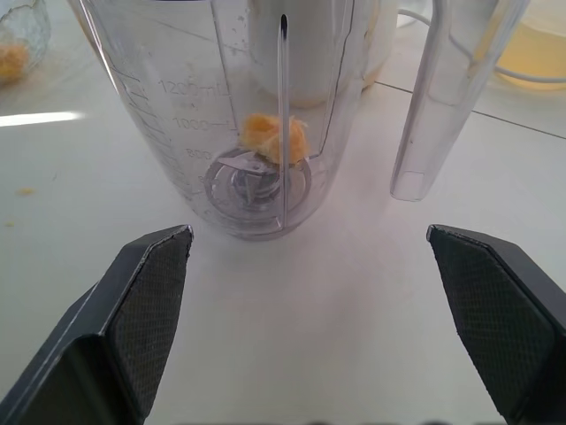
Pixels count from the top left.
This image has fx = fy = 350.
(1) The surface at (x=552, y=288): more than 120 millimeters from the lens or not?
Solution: no
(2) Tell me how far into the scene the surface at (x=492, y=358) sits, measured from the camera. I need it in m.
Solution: 0.071 meters
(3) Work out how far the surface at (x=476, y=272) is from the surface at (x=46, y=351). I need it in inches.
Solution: 3.3 inches
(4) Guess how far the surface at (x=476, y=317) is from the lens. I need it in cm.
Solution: 7.7 centimeters
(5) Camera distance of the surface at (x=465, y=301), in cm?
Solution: 8.2 centimeters
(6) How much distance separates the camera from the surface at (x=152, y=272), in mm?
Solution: 73 millimeters
